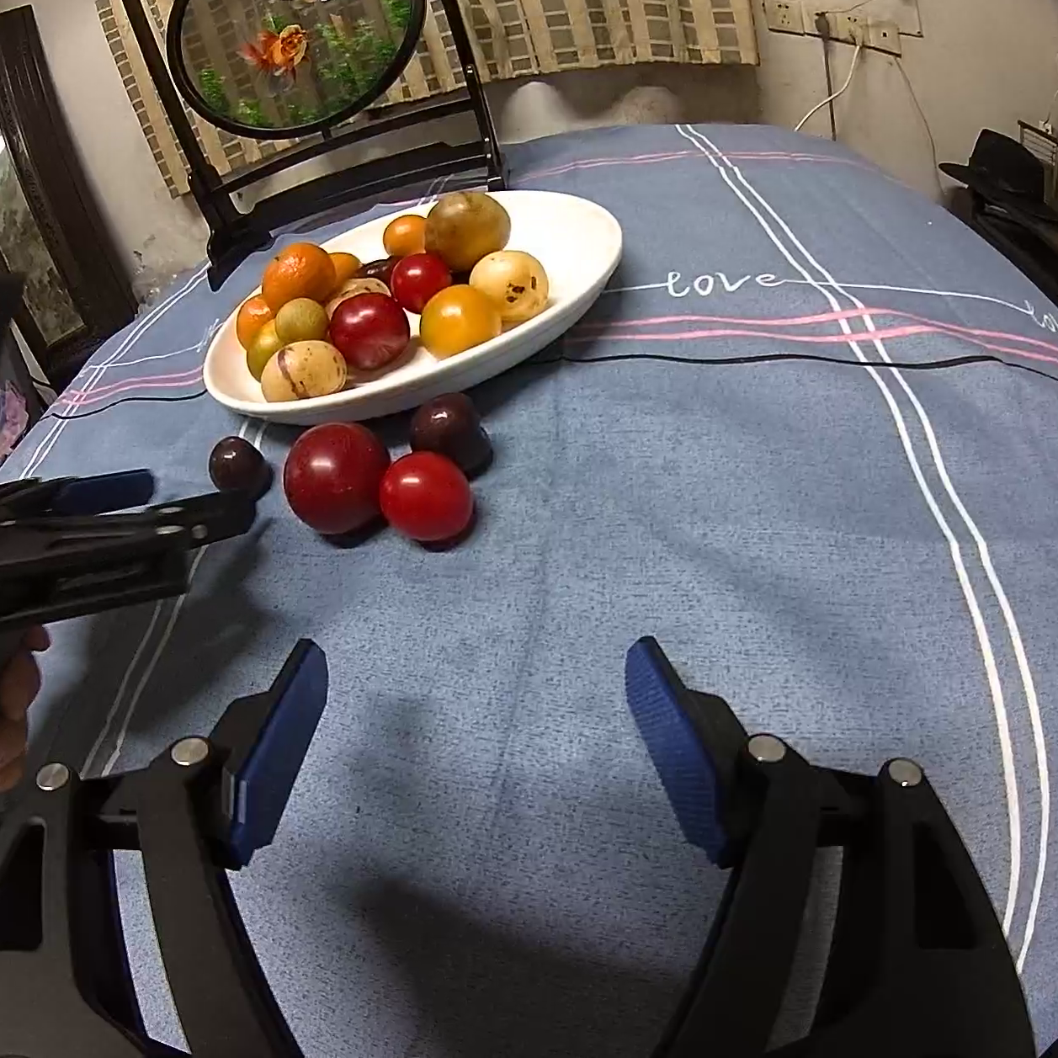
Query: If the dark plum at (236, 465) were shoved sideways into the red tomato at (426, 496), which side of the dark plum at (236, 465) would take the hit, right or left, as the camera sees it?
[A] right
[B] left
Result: [A] right
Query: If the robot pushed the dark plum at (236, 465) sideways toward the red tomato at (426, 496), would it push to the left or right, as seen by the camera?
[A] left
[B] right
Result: [B] right
